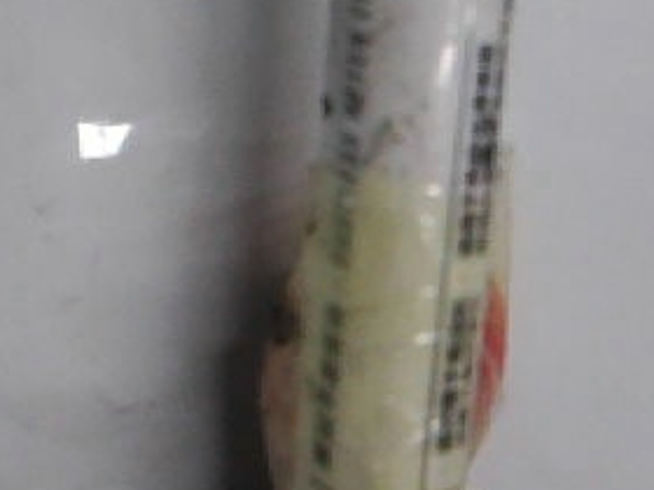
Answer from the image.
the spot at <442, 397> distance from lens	8 cm
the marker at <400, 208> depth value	8 cm
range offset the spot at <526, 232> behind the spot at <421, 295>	3 cm
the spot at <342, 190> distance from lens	8 cm
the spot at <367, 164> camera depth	8 cm
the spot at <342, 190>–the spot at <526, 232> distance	4 cm
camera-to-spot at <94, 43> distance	10 cm
